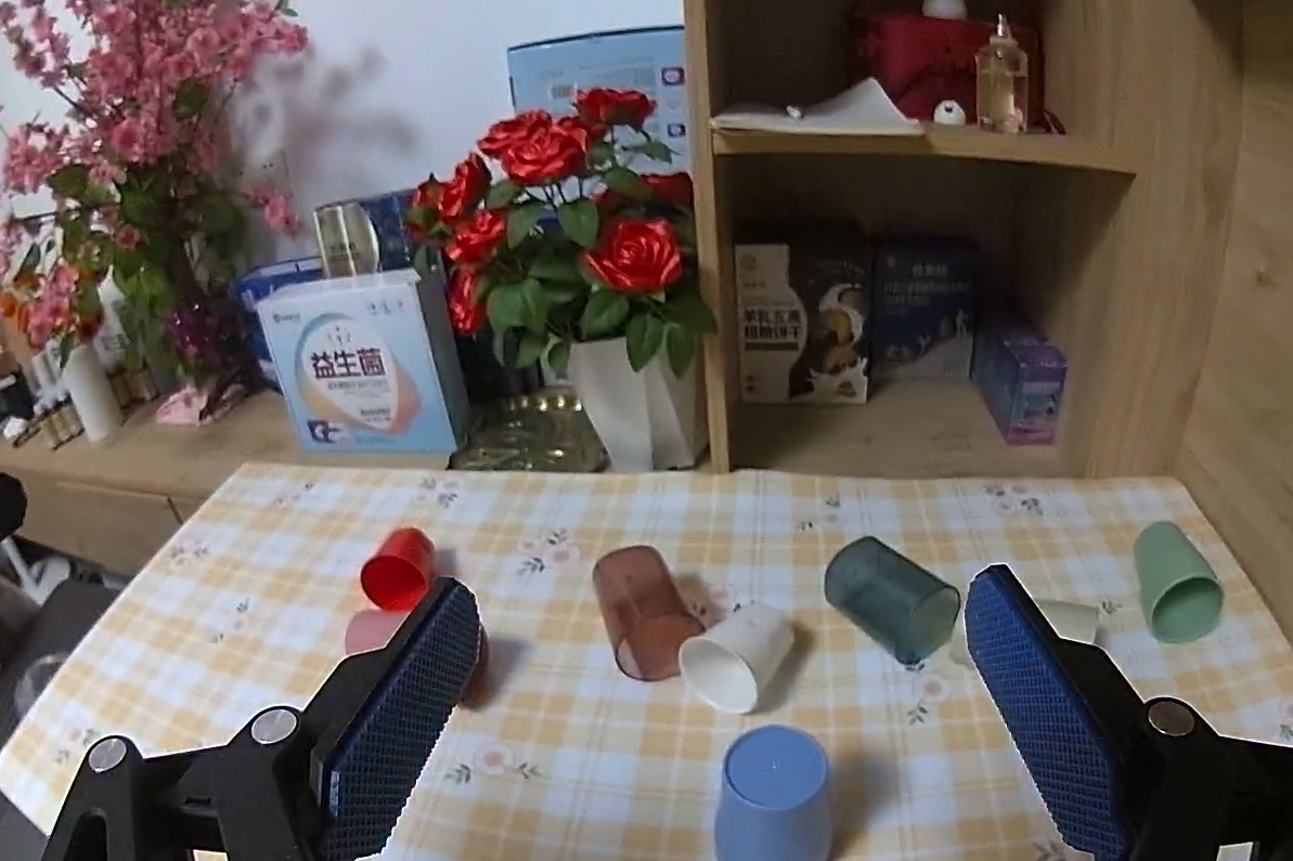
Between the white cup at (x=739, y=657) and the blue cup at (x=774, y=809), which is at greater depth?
white cup
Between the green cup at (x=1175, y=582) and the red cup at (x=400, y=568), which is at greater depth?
red cup
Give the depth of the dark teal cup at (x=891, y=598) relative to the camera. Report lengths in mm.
465
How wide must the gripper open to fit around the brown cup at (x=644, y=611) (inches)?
2.6
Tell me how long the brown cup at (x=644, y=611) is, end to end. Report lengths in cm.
10.8
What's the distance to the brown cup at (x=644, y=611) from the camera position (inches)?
17.9
